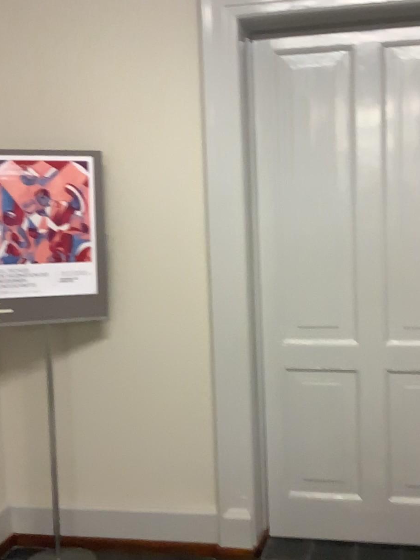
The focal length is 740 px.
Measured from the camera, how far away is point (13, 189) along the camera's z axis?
122 inches

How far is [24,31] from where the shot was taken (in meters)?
3.32

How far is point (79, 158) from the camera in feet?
10.4

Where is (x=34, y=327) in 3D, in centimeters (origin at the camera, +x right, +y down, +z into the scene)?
(-81, 22, 345)

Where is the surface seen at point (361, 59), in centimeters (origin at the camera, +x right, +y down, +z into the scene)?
(65, -95, 313)

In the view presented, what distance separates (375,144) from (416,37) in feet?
1.56

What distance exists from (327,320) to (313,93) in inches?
39.8

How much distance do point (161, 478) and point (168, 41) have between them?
76.6 inches

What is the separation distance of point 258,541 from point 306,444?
0.48m

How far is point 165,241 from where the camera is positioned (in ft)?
10.7

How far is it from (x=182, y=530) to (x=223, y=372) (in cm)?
77

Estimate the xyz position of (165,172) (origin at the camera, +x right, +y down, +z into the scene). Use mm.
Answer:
(-195, -471, 3230)

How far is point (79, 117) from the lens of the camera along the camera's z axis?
3.30 meters

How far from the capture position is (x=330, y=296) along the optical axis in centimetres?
327

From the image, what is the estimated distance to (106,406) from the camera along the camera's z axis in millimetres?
3422

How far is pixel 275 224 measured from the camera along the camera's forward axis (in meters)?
3.31

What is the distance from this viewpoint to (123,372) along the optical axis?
338 cm
